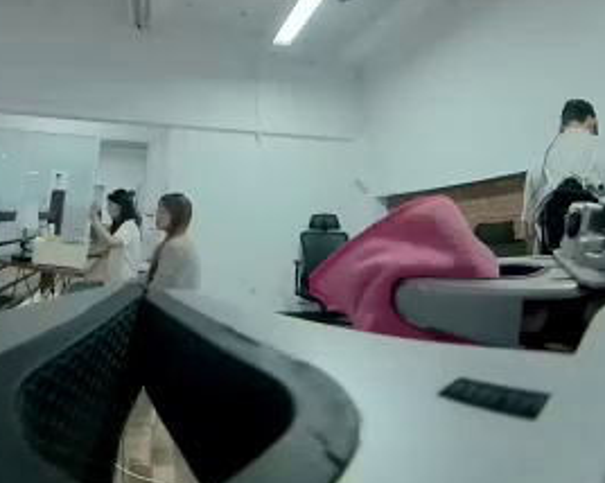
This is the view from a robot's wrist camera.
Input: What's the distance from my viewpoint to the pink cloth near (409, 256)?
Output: 0.24 metres
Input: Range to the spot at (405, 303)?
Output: 0.23 metres
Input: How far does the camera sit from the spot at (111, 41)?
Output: 3.01 metres
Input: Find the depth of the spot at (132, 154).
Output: 5.27 metres
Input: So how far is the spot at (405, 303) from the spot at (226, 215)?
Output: 3.83 metres
